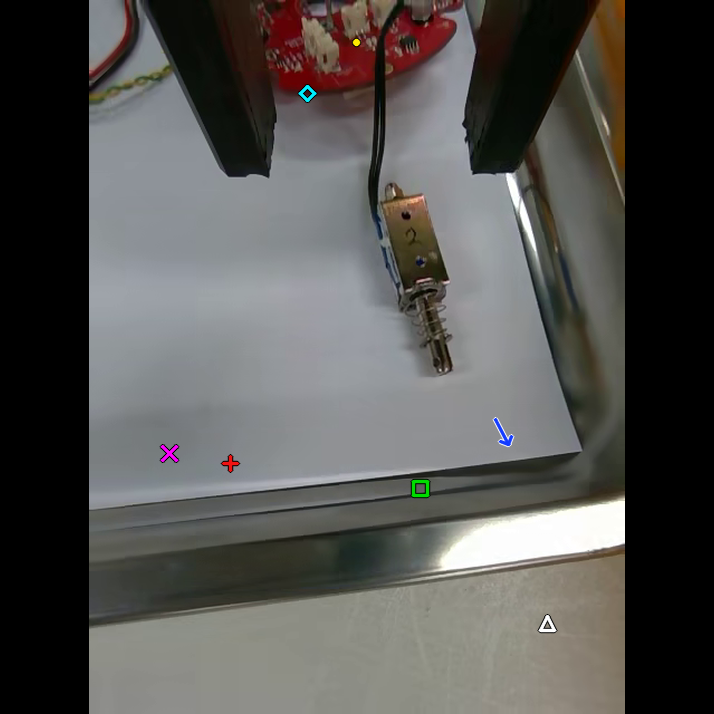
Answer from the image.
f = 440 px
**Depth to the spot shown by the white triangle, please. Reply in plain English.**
Measured from the camera, the spot shown by the white triangle is 11.3 centimeters away.

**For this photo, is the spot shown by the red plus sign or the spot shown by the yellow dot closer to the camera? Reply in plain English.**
Of the spot shown by the red plus sign and the spot shown by the yellow dot, nearest the camera position is the spot shown by the red plus sign.

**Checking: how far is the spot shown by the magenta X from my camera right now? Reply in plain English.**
Relative to the camera, the spot shown by the magenta X sits at a depth of 12.3 centimeters.

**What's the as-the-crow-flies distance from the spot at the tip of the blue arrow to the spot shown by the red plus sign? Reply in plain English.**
The spot at the tip of the blue arrow and the spot shown by the red plus sign sit about 7.7 centimeters from each other.

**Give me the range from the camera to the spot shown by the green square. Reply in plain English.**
The distance from the camera to the spot shown by the green square is 11.5 centimeters.

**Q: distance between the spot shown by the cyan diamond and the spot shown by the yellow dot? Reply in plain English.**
The 3D distance between the spot shown by the cyan diamond and the spot shown by the yellow dot comes to 2.6 centimeters.

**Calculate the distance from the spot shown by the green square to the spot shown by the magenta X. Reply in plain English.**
A straight line from the spot shown by the green square to the spot shown by the magenta X would be 7.0 centimeters long.

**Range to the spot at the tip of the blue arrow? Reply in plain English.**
The distance between the lens and the spot at the tip of the blue arrow is 12.2 centimeters.

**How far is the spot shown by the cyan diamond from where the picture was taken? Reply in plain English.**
The spot shown by the cyan diamond lies at roughly 14.1 centimeters from the camera.

